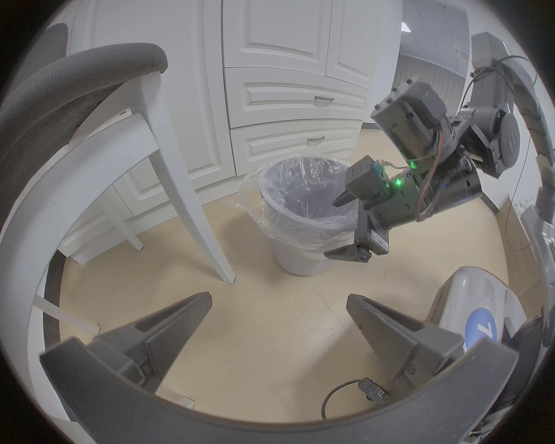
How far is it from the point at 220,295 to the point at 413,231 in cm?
76.2

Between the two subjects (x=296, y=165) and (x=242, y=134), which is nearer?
(x=296, y=165)

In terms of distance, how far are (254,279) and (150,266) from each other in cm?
34.2

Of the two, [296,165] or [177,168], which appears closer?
[177,168]

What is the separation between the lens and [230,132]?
0.422 meters

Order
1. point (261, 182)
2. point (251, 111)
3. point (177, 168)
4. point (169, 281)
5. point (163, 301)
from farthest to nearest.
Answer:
1. point (251, 111)
2. point (169, 281)
3. point (163, 301)
4. point (261, 182)
5. point (177, 168)

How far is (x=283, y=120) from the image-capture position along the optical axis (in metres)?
0.489

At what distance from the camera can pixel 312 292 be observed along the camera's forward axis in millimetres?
361

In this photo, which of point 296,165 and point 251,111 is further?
point 251,111

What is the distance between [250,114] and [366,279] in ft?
2.023

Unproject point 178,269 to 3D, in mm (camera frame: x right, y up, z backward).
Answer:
(-288, -139, -381)

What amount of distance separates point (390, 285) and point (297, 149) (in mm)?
627

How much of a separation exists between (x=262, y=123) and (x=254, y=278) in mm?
494

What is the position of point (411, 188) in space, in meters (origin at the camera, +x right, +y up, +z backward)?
(0.130, 0.032, -0.112)

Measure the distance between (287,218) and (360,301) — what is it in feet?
0.488

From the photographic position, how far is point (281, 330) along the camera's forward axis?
0.298 metres

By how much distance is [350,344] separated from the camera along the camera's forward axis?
0.270m

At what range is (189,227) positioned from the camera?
0.195 metres

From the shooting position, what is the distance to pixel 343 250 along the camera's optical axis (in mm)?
186

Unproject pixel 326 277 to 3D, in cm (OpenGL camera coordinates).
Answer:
(13.5, -15.3, -38.7)

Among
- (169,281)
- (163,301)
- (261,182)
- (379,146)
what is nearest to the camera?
(261,182)

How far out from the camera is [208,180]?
19.42 inches

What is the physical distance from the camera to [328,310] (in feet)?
1.078
